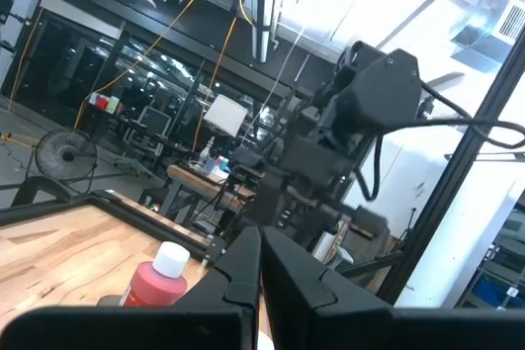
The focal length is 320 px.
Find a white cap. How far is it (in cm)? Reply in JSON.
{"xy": [173, 255], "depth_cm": 27.7}
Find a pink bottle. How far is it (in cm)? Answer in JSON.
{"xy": [158, 285], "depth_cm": 26.4}
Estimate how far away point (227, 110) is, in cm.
210.3
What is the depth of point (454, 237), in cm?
321.3
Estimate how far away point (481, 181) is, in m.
3.205
